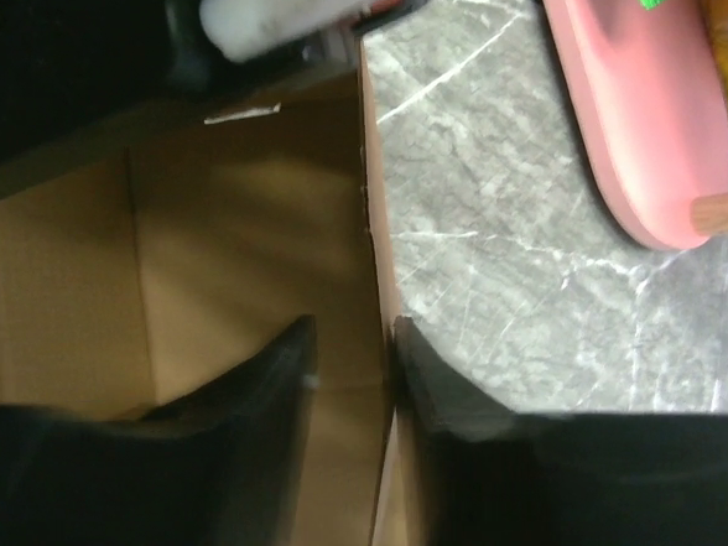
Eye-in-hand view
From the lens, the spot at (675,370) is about 386 millimeters away.
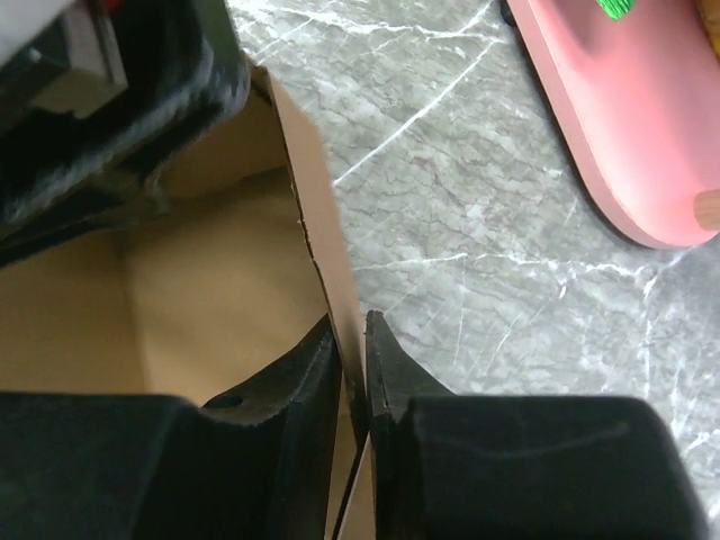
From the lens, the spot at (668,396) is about 338 millimeters away.
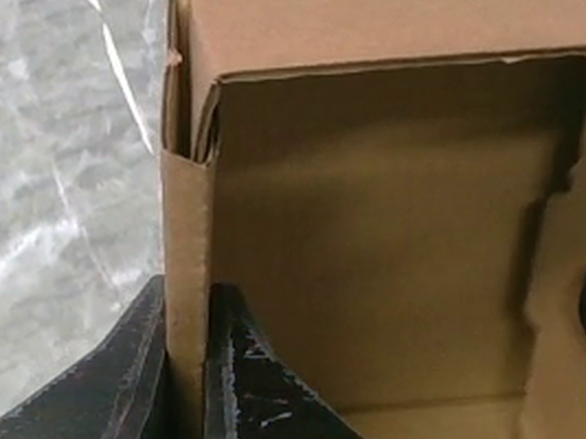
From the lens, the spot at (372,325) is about 193 millimeters away.
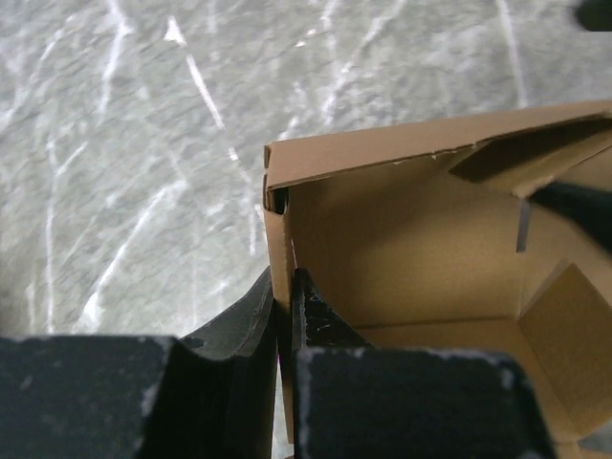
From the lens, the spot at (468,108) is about 213 millimeters away.
